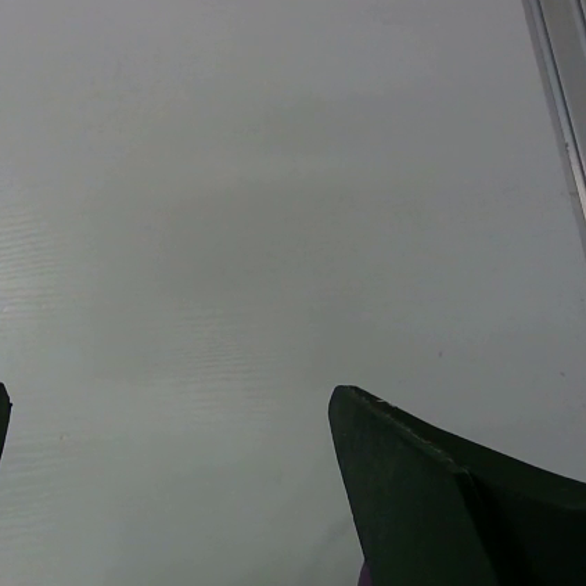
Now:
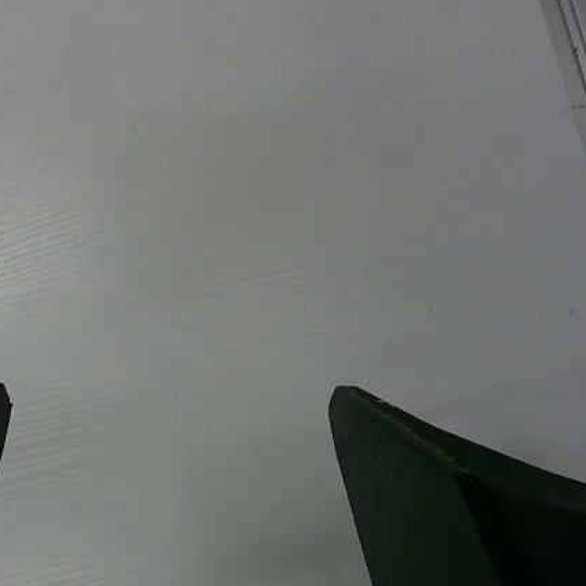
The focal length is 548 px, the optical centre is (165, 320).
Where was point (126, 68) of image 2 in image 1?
[175, 88]
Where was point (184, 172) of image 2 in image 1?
[220, 193]
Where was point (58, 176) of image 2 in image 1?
[95, 177]
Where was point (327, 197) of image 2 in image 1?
[352, 238]
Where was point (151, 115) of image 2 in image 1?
[194, 135]
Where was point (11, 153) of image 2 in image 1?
[49, 147]
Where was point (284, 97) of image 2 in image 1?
[320, 140]
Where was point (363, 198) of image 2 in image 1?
[385, 244]
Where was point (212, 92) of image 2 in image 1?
[254, 124]
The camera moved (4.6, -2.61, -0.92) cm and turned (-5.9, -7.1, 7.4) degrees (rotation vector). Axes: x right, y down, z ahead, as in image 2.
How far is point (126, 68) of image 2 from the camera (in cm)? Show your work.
Same point in image 1: (175, 88)
Lens distortion: small
With the camera's turn undone = (175, 88) rotated by (5.9, 7.1, -7.4) degrees = (210, 13)
Disparity in x = 210 - 126 = 84 px
Pixels from centre = 210 - 165 = 45 px
Depth = (focal length × move right - pixels from centre × move ahead) / disparity = (548 × 4.6 - 45 × (-0.92)) / 84 = (2520.8 - (-41.4)) / 84 = 2562.2 / 84 = 30.5 cm
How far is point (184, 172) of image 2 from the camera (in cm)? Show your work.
Same point in image 1: (220, 193)
Lens distortion: small
With the camera's turn undone = (220, 193) rotated by (5.9, 7.1, -7.4) degrees = (271, 118)
Disparity in x = 271 - 184 = 87 px
Pixels from centre = 271 - 165 = 106 px
Depth = (focal length × move right - pixels from centre × move ahead) / disparity = (548 × 4.6 - 106 × (-0.92)) / 87 = (2520.8 - (-97.52)) / 87 = 2618.32 / 87 = 30.1 cm
